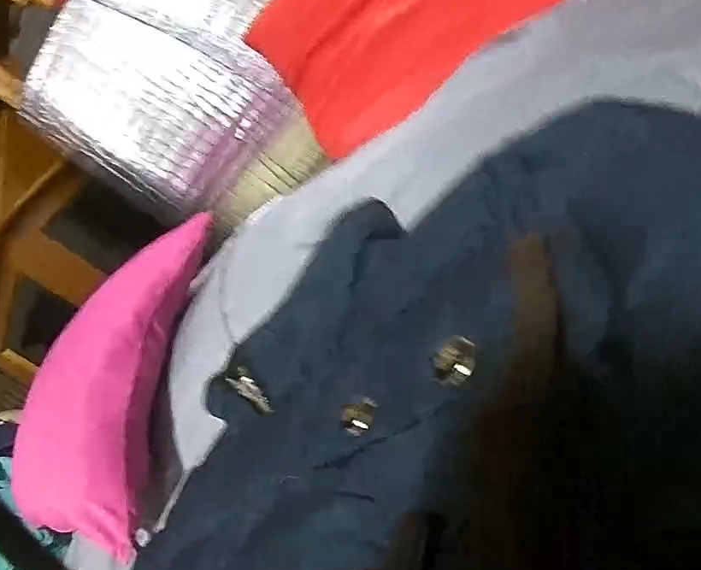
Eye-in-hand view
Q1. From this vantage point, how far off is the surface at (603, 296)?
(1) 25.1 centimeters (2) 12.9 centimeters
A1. (2) 12.9 centimeters

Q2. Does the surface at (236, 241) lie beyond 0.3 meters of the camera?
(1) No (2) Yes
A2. (2) Yes

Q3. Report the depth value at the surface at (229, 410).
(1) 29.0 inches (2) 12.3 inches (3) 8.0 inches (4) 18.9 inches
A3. (2) 12.3 inches

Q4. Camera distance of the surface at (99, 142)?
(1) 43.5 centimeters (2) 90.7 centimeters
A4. (2) 90.7 centimeters

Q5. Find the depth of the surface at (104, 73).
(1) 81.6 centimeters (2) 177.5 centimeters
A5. (1) 81.6 centimeters

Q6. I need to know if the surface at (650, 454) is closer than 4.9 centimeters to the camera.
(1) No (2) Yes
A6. (1) No

